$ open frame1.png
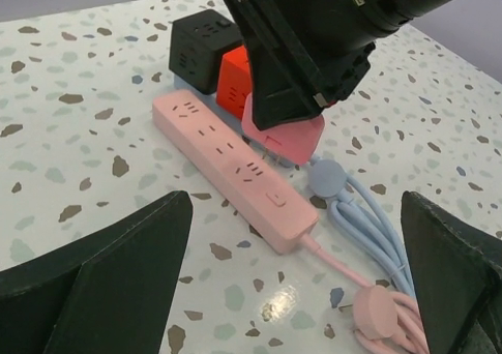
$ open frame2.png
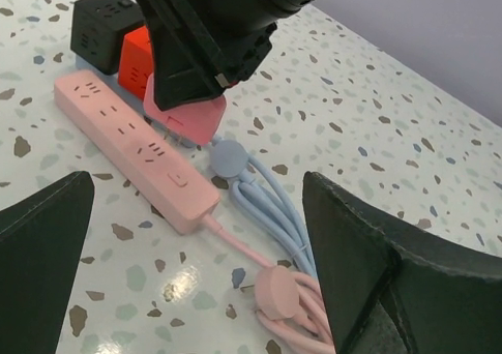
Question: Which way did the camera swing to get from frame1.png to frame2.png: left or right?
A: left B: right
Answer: B

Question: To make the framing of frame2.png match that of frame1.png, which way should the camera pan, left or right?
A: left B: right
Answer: A

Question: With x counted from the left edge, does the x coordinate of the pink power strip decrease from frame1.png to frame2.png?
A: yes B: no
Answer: A

